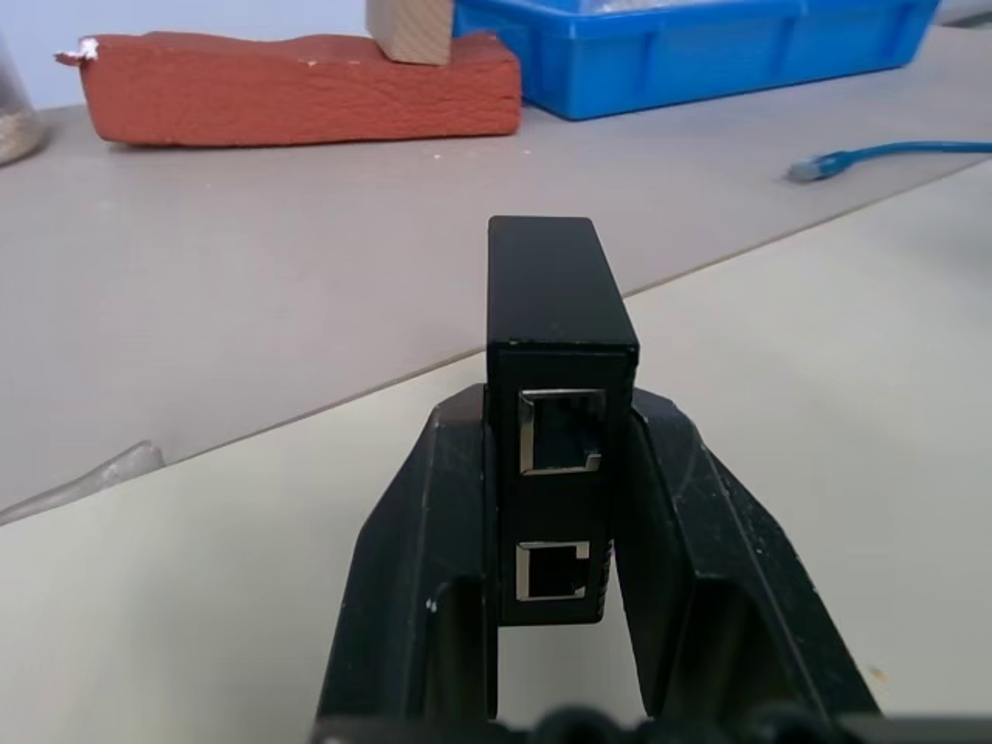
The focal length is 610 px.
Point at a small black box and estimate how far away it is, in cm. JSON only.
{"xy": [560, 386], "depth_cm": 7.7}
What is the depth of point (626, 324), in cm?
7.9
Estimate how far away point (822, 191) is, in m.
0.30
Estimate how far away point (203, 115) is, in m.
0.33
